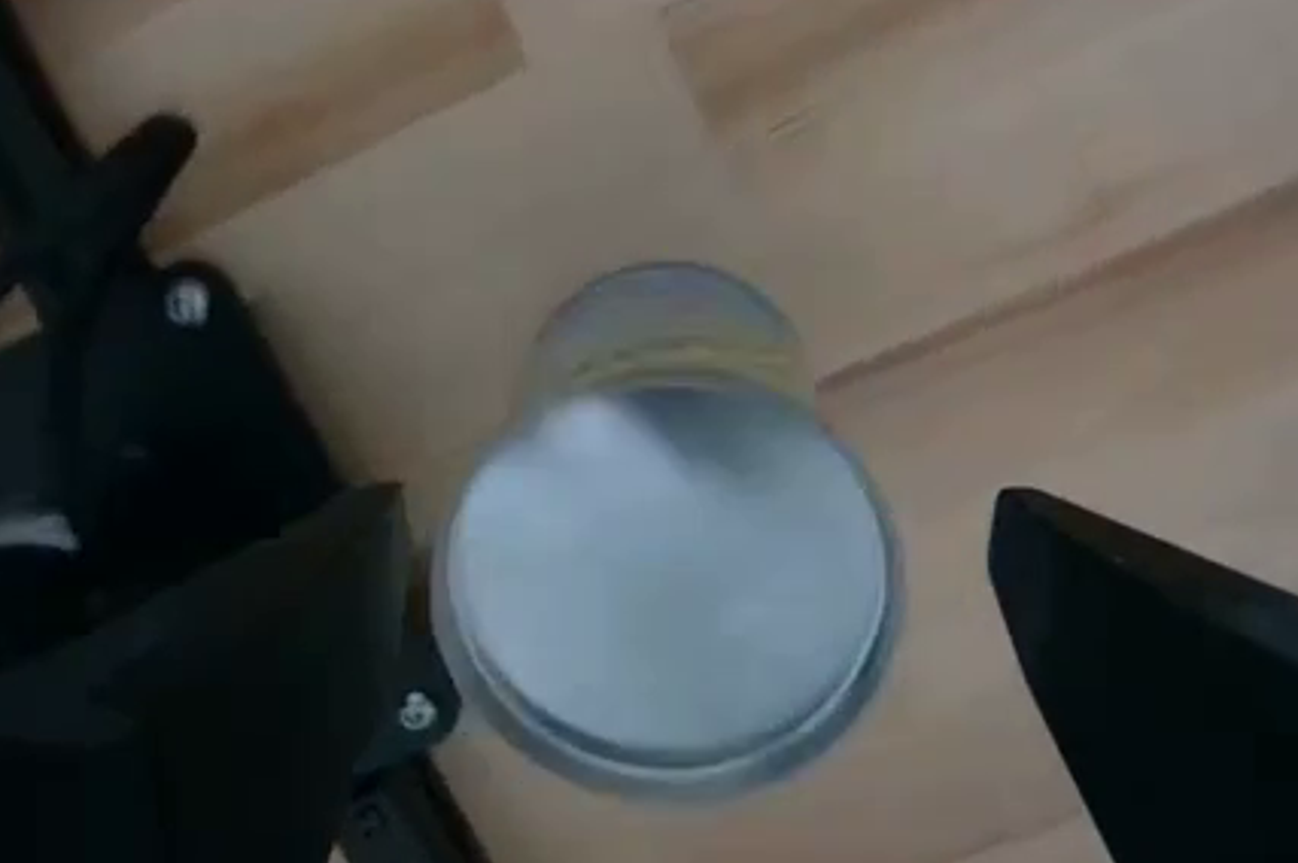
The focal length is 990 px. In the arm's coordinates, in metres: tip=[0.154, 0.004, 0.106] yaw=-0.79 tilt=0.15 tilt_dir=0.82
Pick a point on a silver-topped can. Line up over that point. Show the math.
Silver-topped can: at (667, 566)
Where the gripper would land: (703, 468)
Gap right in the image: about -0.005 m
Gap up in the image: about -0.015 m
Image right, in the arm's axes = (cos(yaw), sin(yaw)) = (cos(-0.79), sin(-0.79)) = (0.704, -0.710)
Image up, in the arm's axes = (-sin(yaw), cos(yaw)) = (0.710, 0.704)
Move = gap right * image right + gap up * image up = -0.005 * (0.704, -0.710) + (-0.015) * (0.710, 0.704) = (-0.014, -0.007) m
Goal = tip + move = (0.154, 0.004) + (-0.014, -0.007) = (0.140, -0.003) m
Length of the move = sqrt((-0.014)^2 + (-0.007)^2) = 0.016 m
Lined up already (within 0.02 m)? 0.016 < 0.02, so yes
